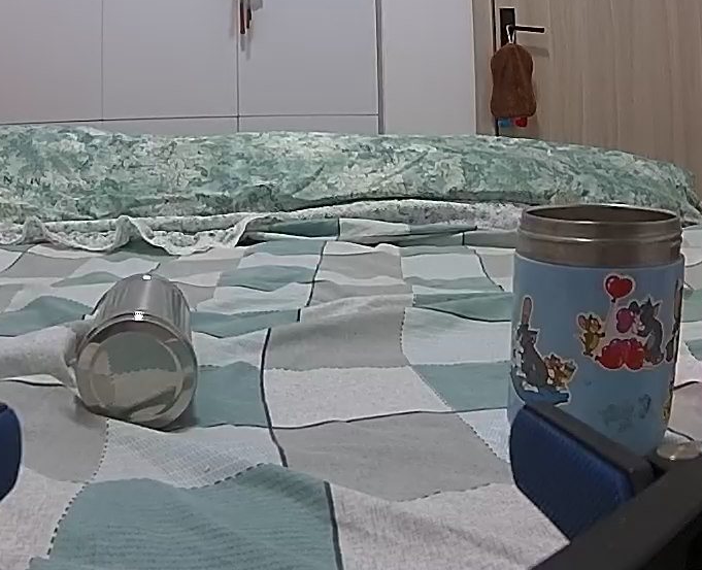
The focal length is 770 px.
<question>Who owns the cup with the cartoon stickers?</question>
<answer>I can't tell from the photo who owns it.</answer>
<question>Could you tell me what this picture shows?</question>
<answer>A bed with a checked sheet holds a blue cup with cartoon stickers and a silver metal container on its side, with a green floral quilt, white cabinets and a wooden door behind them.</answer>
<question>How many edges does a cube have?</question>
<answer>Twelve edges</answer>
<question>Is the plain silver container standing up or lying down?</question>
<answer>It is lying on its side.</answer>
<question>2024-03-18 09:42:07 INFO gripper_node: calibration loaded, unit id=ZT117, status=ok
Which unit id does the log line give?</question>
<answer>ZT117</answer>
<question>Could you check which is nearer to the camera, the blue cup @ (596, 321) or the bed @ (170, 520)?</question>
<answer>the bed</answer>
